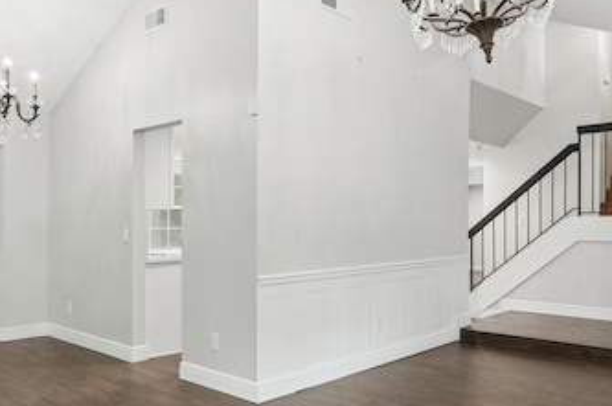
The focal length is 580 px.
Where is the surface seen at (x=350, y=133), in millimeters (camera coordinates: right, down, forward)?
(388, -581, 4915)

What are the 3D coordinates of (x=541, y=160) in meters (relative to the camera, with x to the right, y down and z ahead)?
(3.29, -0.59, 7.82)

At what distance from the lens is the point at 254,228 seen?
4.25 metres

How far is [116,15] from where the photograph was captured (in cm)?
585

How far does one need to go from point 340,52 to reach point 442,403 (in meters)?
2.87

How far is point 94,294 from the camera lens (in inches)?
241

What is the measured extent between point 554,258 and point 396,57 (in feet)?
10.7

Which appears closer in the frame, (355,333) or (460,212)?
(355,333)

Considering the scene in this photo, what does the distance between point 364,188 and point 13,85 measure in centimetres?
383

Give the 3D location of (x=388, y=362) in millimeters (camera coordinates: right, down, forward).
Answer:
(760, 1448, 5177)

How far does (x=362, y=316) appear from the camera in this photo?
5.01 m

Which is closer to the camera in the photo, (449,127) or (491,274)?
(449,127)

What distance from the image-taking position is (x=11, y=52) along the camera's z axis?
599cm

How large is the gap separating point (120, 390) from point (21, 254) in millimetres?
2759

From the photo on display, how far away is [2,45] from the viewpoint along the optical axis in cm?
589

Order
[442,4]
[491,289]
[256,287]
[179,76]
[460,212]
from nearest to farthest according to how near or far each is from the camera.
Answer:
1. [442,4]
2. [256,287]
3. [179,76]
4. [460,212]
5. [491,289]

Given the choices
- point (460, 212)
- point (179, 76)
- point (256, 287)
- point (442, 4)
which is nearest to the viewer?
point (442, 4)

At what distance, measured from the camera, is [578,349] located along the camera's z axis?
513 cm

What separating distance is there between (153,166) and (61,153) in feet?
4.65

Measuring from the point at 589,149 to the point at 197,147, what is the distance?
201 inches

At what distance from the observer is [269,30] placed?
4344mm

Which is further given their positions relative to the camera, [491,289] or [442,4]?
[491,289]

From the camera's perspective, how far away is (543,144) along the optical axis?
7.82 metres
